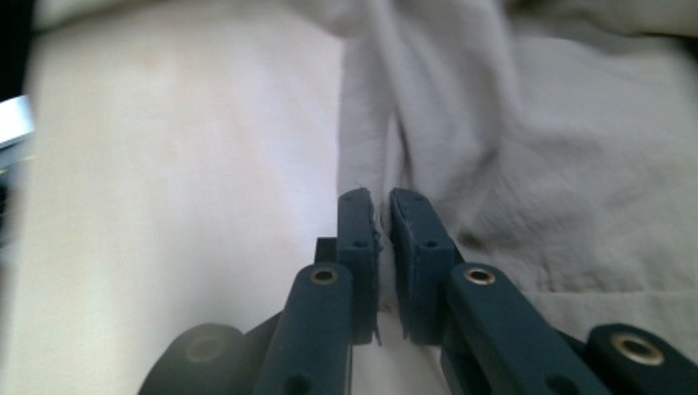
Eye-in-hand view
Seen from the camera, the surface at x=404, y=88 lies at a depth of 0.160 m.
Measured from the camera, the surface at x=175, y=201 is 0.148 m away.
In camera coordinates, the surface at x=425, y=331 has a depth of 0.080 m.
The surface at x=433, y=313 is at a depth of 0.078 m.
